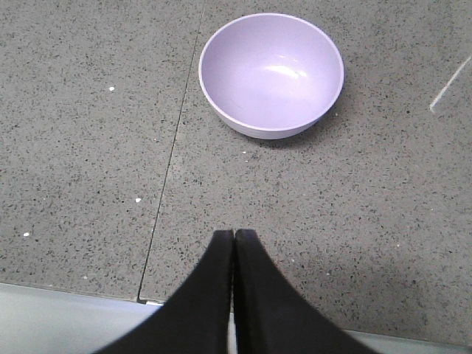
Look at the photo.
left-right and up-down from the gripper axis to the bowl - 4 centimetres to the right, 3 centimetres up.
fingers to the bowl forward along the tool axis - 29 centimetres.
